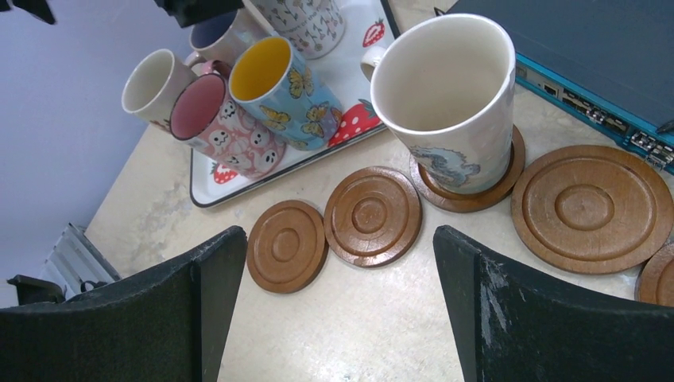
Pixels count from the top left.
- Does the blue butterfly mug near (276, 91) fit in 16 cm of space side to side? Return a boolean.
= true
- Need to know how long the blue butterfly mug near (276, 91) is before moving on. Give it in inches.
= 5.3
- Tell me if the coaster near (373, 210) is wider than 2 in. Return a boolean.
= true
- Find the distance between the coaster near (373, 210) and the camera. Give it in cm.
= 36.8
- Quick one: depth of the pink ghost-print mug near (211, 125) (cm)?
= 36.4
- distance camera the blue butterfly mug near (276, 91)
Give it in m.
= 0.339
